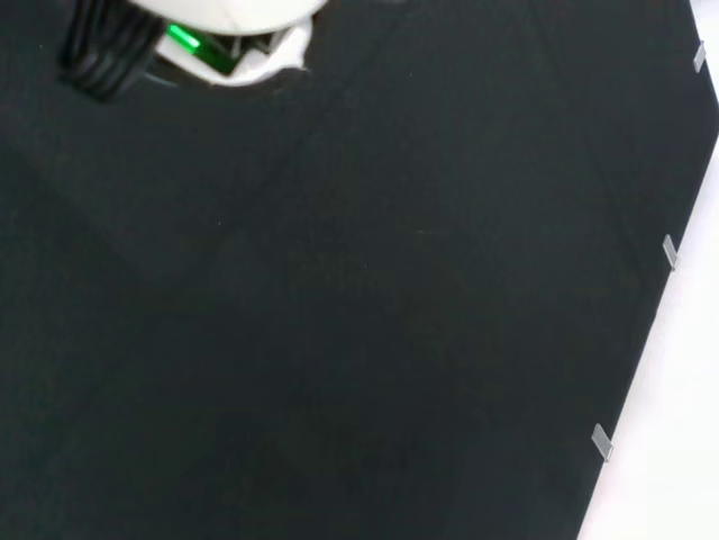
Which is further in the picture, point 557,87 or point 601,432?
point 601,432

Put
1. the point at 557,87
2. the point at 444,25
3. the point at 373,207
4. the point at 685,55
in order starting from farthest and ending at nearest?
the point at 685,55, the point at 557,87, the point at 444,25, the point at 373,207

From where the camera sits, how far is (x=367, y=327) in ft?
1.513

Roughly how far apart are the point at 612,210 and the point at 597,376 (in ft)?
0.568

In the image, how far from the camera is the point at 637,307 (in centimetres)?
77.4

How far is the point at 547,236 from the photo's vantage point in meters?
0.629

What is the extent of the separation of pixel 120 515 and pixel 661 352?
24.67 inches

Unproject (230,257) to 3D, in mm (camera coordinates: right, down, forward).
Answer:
(-73, -8, 381)

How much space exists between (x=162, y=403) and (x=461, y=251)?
26.9 cm

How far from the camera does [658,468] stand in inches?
27.56

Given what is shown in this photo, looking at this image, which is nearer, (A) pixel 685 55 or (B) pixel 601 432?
(B) pixel 601 432

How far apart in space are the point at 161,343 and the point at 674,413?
1.904ft

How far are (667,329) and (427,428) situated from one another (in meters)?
0.411

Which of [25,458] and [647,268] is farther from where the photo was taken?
[647,268]

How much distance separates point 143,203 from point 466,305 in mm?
283

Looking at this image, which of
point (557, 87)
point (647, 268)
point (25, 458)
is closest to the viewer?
point (25, 458)

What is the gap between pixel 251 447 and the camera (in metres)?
0.394

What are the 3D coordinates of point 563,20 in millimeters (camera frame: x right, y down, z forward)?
(185, -231, 637)

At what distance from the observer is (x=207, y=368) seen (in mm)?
371

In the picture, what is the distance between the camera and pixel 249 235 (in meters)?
0.389

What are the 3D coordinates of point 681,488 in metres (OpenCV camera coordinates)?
(0.313, 0.214, 0.680)

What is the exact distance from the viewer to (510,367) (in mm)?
589

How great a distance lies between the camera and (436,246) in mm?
512
